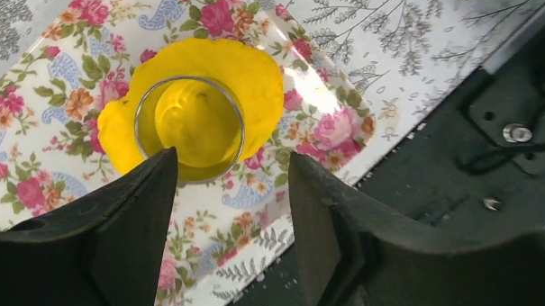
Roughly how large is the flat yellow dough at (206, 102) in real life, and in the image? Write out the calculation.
True size: about 14.1 cm
Opposite edges: (112, 161), (274, 61)
Apparent size = sqrt((274 - 112)^2 + (161 - 61)^2) = 190 px
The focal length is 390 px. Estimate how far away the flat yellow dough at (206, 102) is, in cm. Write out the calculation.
Depth = focal length * true size / apparent size = 390 * 14.1 / 190 = 28.9 cm
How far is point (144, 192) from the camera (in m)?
0.10
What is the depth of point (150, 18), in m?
0.28
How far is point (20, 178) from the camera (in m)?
0.31
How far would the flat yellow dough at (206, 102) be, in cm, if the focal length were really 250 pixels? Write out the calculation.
Depth = focal length * true size / apparent size = 250 * 14.1 / 190 = 18.6 cm
